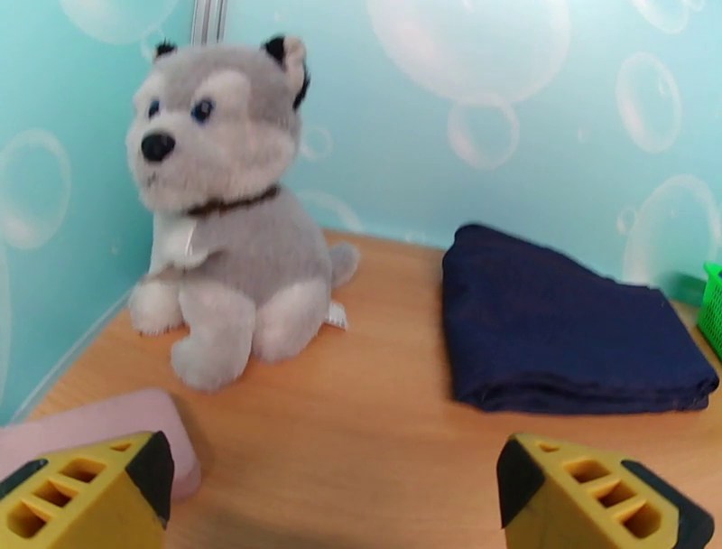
Is the point at (604, 389) farther from the camera than the point at (80, 293)?
no
what is distance of the point at (84, 36) to the camera
No need to be exact.
0.23 meters
Judging from the image, how far is the point at (486, 285) from the point at (372, 77)? No need to be exact.
0.30 meters
what is distance of the point at (486, 285) to the camera
No need to be exact.
0.34 meters
checking depth order, the point at (372, 77) or the point at (312, 321) nearer the camera?
the point at (312, 321)
How far away from the viewer does the point at (169, 294) sit? No need to be exact.
0.28 meters
